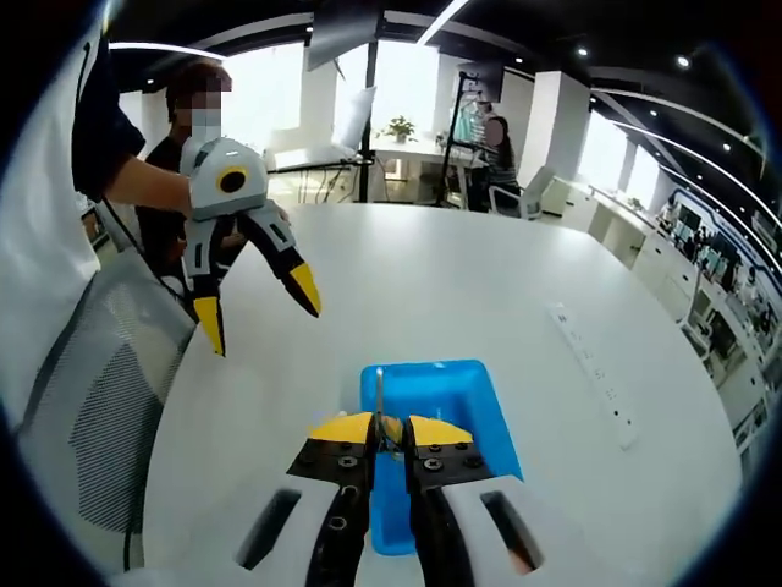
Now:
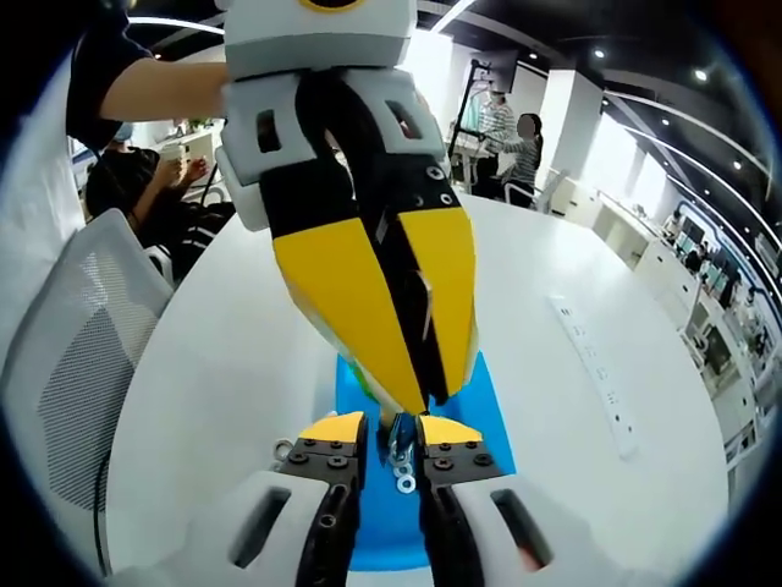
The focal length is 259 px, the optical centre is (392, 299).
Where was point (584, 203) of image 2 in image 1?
[580, 203]
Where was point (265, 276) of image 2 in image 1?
[282, 305]
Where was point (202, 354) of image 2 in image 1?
[230, 379]
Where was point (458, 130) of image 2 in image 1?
[451, 142]
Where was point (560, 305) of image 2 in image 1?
[557, 312]
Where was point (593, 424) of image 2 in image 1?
[591, 420]
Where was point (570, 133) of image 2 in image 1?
[560, 134]
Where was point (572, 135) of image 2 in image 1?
[563, 135]
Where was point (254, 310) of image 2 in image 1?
[275, 337]
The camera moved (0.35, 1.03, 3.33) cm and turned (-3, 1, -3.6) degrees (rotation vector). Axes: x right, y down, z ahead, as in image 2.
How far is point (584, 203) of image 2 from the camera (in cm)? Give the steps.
In image 1: (580, 203)
Lens distortion: too large to triangulate
Estimated depth ≈ 229.3 cm
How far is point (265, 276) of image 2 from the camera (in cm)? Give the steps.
In image 1: (282, 305)
Lens distortion: too large to triangulate
Estimated depth ≈ 31.6 cm
